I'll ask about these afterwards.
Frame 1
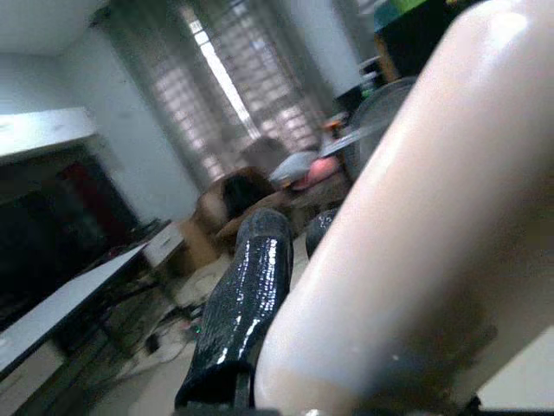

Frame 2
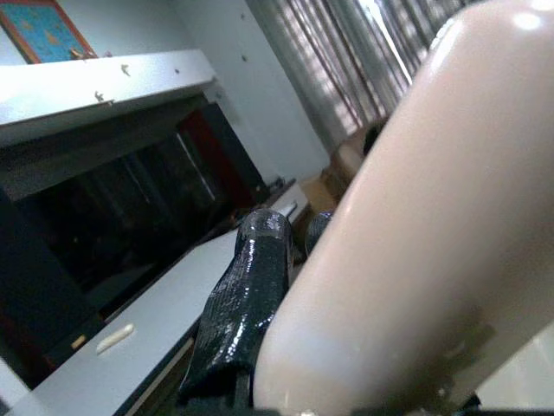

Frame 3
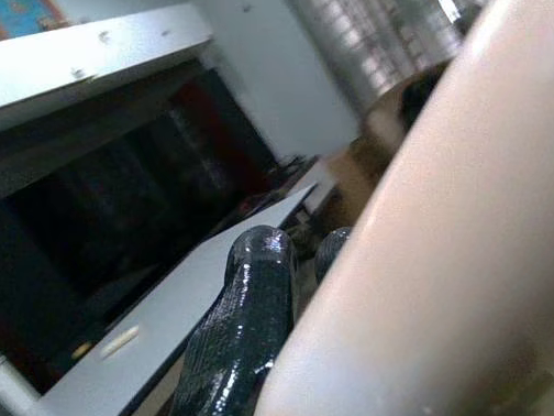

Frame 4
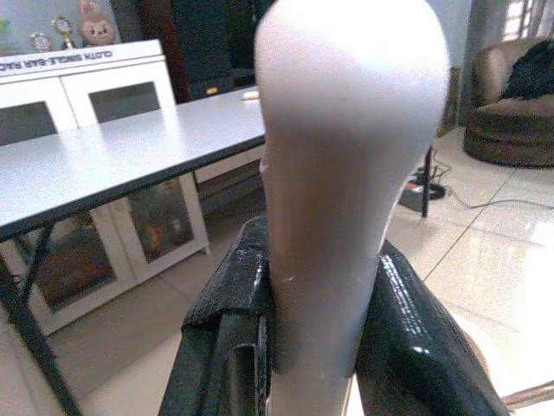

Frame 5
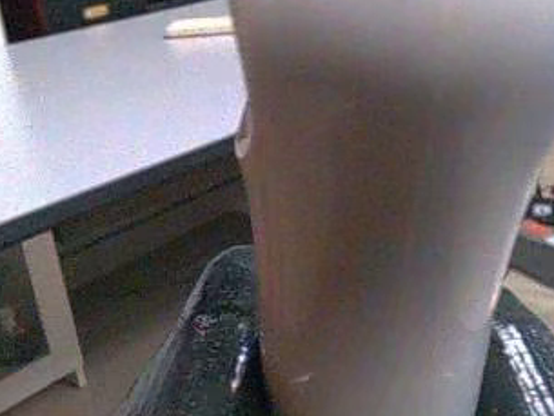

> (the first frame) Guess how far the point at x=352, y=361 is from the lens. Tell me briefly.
Maybe 6.6 centimetres.
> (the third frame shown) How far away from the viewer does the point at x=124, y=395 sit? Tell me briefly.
It's about 84.5 centimetres away.
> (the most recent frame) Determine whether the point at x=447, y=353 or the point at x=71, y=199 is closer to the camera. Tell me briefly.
That would be the point at x=447, y=353.
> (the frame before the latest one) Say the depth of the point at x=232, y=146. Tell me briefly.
68.3 centimetres, roughly.
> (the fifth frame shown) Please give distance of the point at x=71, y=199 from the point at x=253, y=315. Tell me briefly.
I'd say 47.1 centimetres.
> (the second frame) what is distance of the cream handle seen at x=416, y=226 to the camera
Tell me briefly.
Around 6.4 centimetres.
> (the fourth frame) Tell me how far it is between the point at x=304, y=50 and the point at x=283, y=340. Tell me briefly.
About 5.5 centimetres apart.
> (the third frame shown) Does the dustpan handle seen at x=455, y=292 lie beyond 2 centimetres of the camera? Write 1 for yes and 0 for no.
1
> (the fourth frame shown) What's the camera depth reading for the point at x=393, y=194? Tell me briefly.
Approximately 6.0 centimetres.
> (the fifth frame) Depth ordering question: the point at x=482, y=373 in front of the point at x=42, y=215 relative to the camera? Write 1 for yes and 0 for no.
1
